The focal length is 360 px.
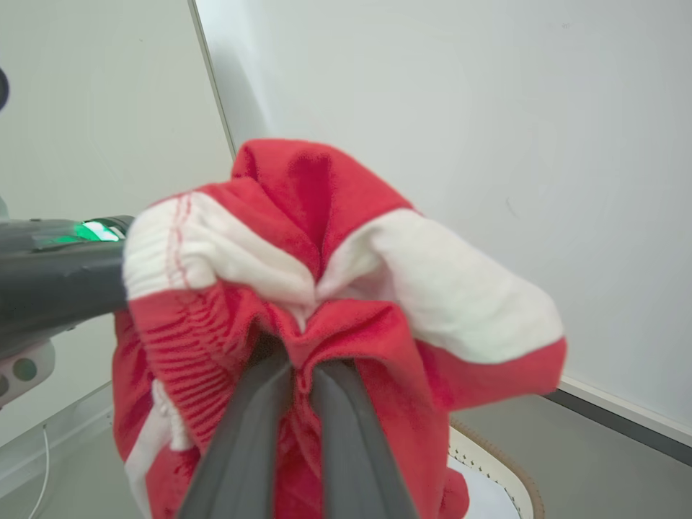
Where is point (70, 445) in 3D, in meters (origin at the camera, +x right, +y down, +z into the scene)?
(-0.569, 0.384, 0.625)

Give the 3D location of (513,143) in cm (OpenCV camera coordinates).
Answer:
(24.7, -17.1, 56.2)

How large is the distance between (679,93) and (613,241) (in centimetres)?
18.8

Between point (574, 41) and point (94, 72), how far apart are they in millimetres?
713

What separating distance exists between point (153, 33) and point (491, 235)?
709 mm

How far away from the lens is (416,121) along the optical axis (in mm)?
672

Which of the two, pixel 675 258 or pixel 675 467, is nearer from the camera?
pixel 675 258

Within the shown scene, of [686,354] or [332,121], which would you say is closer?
[686,354]

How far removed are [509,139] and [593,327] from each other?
0.325 metres

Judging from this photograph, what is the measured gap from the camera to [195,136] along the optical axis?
27.12 inches

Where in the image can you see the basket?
[506, 462]

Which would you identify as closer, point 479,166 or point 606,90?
point 606,90

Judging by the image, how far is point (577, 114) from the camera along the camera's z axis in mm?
487

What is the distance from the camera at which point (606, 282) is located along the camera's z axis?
1.781 ft

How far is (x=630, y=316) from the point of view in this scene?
536 mm

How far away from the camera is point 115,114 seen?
1.943 feet

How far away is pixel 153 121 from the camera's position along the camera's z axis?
0.638 metres

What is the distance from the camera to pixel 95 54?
0.567m
